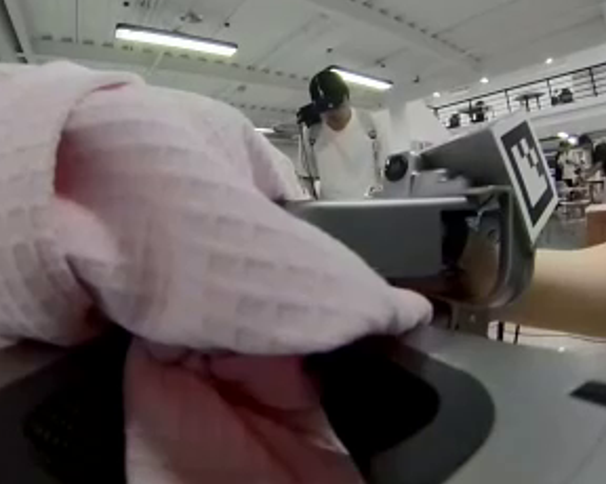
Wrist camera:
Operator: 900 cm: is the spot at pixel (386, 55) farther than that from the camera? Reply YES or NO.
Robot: NO
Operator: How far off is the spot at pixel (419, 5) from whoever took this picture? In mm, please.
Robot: 2687 mm
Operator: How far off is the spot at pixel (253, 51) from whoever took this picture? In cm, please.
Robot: 333.9 cm
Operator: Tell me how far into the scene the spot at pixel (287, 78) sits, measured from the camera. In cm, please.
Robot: 408.0 cm
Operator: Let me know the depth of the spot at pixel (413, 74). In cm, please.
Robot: 434.8 cm
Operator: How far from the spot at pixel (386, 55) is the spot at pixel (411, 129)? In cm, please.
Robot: 130.6 cm
